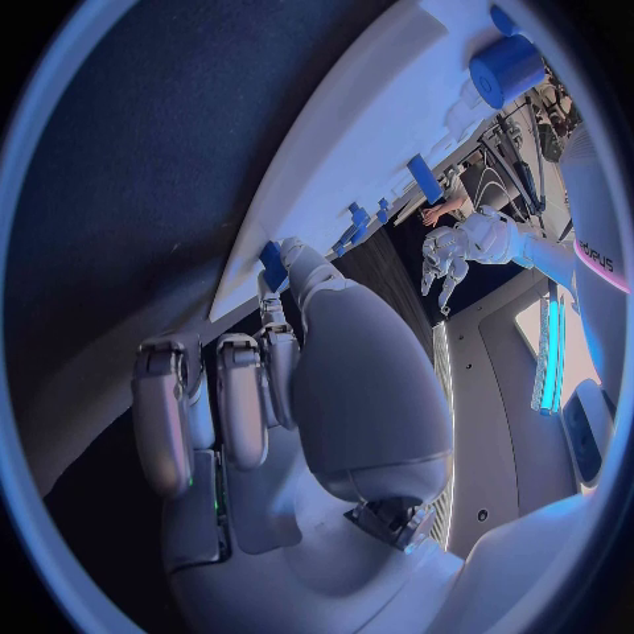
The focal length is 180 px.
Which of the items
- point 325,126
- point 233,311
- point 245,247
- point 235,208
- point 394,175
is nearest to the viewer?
point 325,126

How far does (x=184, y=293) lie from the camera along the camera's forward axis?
0.101m

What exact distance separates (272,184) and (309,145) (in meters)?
0.023

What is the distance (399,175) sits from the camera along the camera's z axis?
0.149m

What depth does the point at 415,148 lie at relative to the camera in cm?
10.3

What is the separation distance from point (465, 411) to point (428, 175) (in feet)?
6.536

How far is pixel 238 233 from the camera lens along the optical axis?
0.097 m

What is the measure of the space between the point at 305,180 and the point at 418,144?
110 mm

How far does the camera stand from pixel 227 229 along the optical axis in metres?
0.087

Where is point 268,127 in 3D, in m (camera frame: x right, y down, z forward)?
(-0.016, -0.057, 0.052)

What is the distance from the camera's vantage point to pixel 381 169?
0.356 feet

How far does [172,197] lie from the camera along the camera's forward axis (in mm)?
46

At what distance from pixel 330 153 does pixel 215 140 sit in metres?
0.044

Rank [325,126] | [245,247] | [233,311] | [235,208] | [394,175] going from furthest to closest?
[233,311]
[394,175]
[245,247]
[235,208]
[325,126]

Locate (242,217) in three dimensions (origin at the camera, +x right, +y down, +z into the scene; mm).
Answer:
(-39, -44, 89)

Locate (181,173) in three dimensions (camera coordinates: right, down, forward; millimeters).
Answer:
(-43, -38, 42)

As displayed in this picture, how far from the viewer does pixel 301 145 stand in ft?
0.200

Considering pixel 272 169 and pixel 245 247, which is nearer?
pixel 272 169

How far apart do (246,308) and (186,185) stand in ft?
0.731

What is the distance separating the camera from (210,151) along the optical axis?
44 mm

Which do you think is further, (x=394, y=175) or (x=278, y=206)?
(x=394, y=175)

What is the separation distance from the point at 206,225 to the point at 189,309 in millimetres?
77

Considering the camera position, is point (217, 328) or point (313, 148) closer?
point (313, 148)
